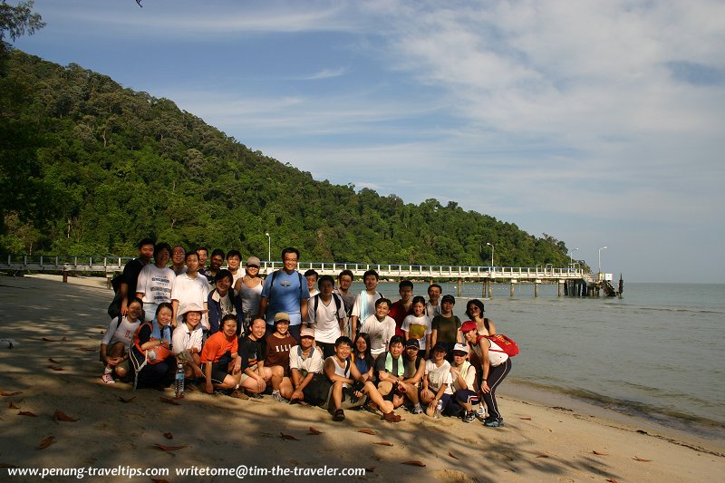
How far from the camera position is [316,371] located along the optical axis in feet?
21.3

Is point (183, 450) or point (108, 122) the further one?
point (108, 122)

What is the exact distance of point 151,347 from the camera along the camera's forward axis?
5.92 m

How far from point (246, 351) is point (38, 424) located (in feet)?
7.72

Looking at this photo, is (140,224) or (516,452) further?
(140,224)

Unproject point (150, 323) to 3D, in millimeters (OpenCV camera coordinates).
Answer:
(-2338, 911, 6109)

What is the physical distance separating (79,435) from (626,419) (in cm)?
859

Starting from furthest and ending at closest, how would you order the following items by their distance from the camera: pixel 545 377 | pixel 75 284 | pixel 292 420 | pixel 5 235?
pixel 5 235
pixel 75 284
pixel 545 377
pixel 292 420

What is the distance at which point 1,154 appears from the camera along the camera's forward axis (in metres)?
17.4

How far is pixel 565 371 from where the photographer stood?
14.1 m

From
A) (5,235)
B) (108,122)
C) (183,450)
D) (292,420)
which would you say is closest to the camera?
(183,450)

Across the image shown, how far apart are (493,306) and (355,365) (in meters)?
39.1

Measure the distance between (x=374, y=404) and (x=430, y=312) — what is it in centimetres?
157

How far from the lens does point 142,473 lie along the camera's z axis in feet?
12.8

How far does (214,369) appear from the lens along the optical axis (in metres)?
6.28

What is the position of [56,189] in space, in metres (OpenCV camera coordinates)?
(-10.72, -1.81, 19.38)

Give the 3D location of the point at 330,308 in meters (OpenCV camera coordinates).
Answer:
(-0.40, 0.84, 6.89)

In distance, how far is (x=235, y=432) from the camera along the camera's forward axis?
507 centimetres

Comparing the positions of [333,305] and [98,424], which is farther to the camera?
[333,305]

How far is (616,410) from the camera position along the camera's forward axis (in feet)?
33.4

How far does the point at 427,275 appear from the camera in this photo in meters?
58.3

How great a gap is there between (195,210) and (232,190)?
43.3ft

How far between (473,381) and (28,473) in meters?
4.83
